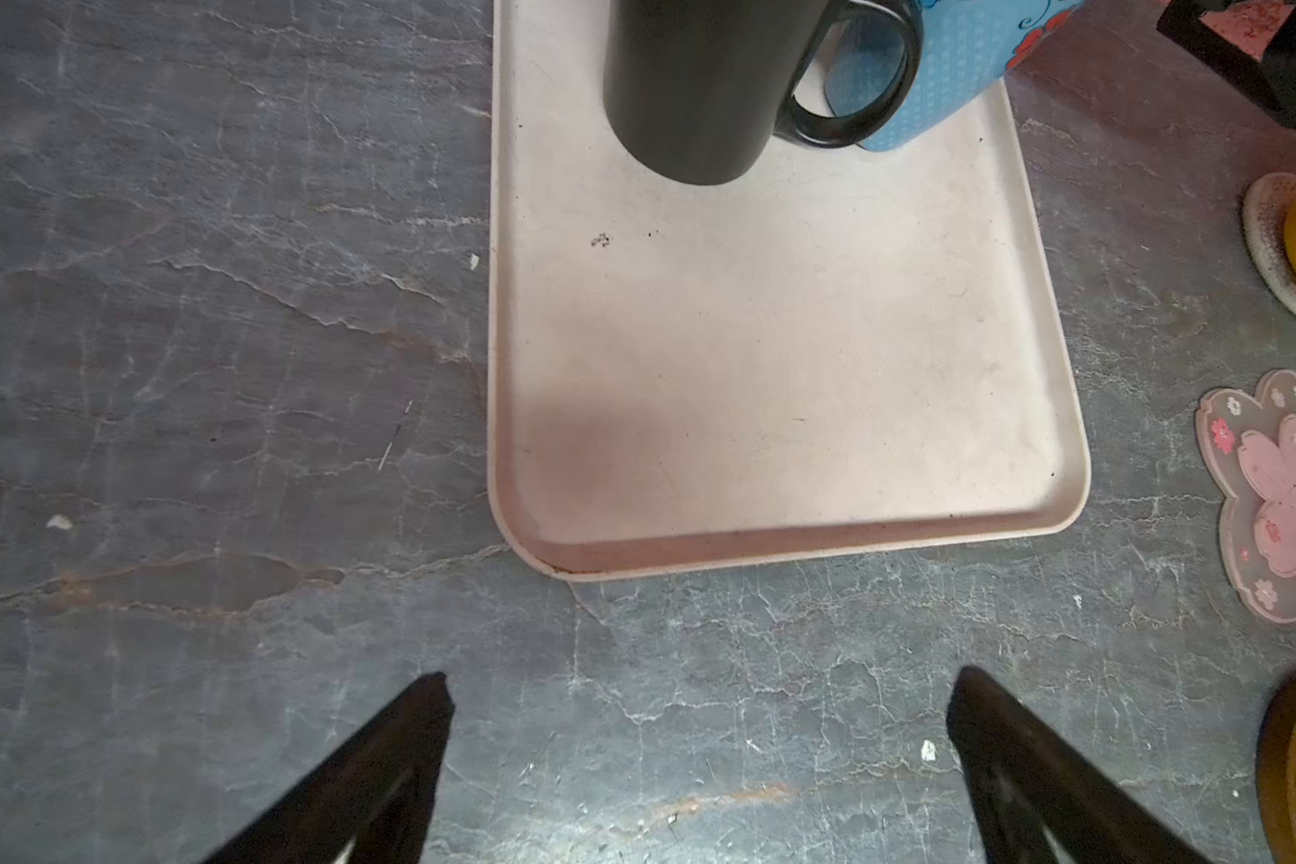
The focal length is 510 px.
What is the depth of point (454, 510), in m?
0.181
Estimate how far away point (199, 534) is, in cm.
16.1
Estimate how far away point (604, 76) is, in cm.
22.9
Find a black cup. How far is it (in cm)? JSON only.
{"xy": [717, 28], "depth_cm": 16.5}
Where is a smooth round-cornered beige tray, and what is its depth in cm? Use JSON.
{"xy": [783, 366], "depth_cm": 22.5}
